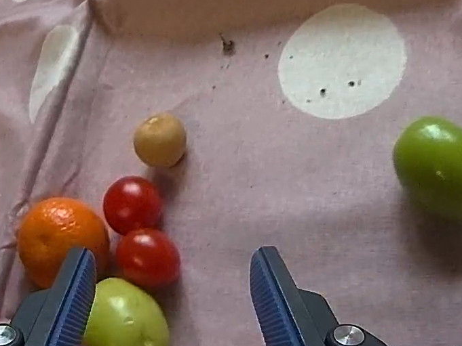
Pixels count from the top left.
Q1. In standard image coordinates, is the x value of the tan fruit at x=161, y=135 greater than half the image width?
(a) yes (b) no
A1. (b) no

Q2. Scanning the photo from top to bottom, which of the tan fruit at x=161, y=135 or the large green fruit at x=127, y=334 would you reach first?
(a) the tan fruit (b) the large green fruit
A2. (a) the tan fruit

Q3. Which side of the photo is the tan fruit at x=161, y=135 on, right or left?
(a) right (b) left
A3. (b) left

